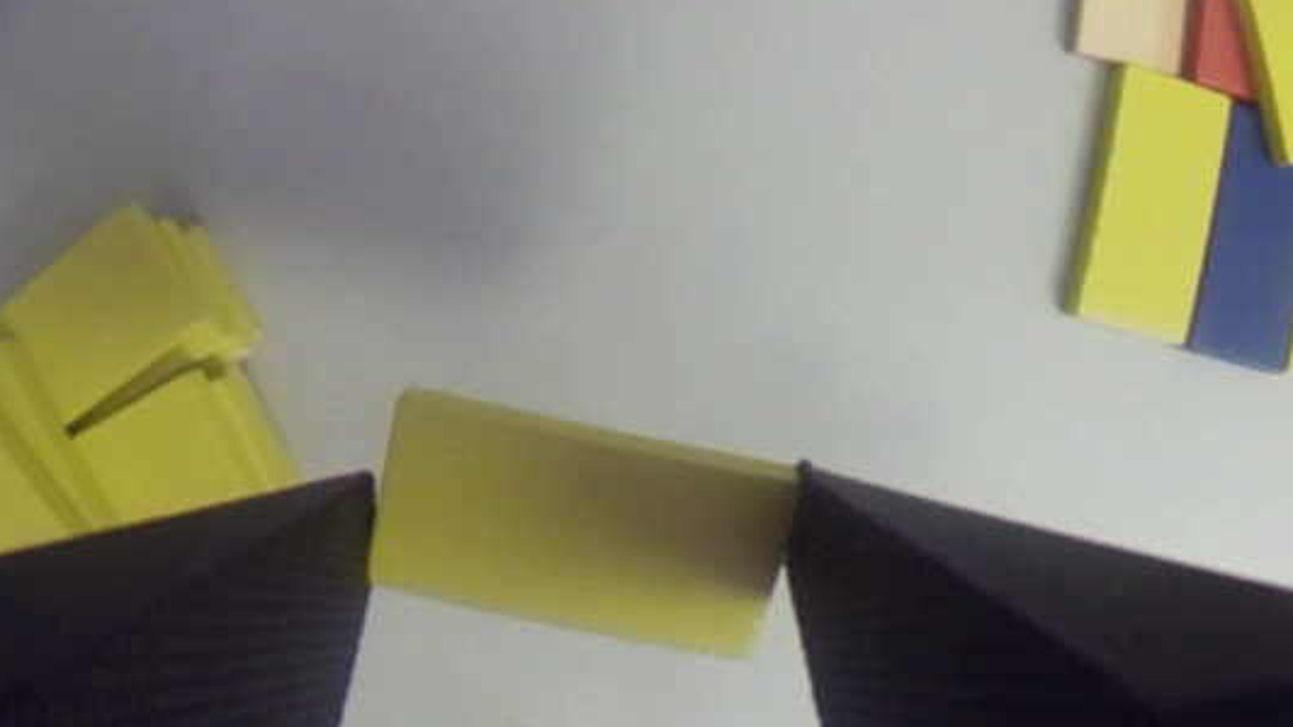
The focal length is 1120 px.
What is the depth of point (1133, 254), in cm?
16.2
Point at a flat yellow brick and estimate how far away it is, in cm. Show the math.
Position in the image: (577, 560)
Endpoints: (380, 485), (778, 566)
Size in pixels = √((778 − 380)² + (566 − 485)²) = 406 px
Physical size ≈ 5.0 cm
Distance from the camera = focal length × physical size / size in pixels = 1120 × 5.0 / 406 = 13.8 cm
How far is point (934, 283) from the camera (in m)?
0.17
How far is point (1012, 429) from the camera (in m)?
0.17
